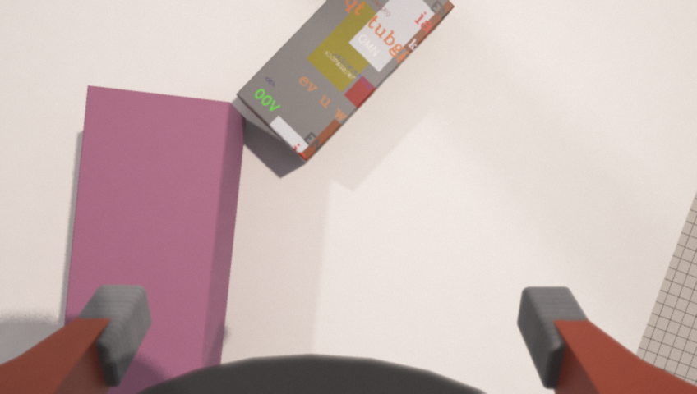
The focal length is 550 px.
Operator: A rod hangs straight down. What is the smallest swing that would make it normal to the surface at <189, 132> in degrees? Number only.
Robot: 0
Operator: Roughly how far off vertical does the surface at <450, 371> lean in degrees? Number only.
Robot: 90
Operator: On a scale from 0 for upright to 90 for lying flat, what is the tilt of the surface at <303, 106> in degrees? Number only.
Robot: 90
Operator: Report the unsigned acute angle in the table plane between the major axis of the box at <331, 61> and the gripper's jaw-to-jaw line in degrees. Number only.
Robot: 46
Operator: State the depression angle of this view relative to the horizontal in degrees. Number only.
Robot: 85
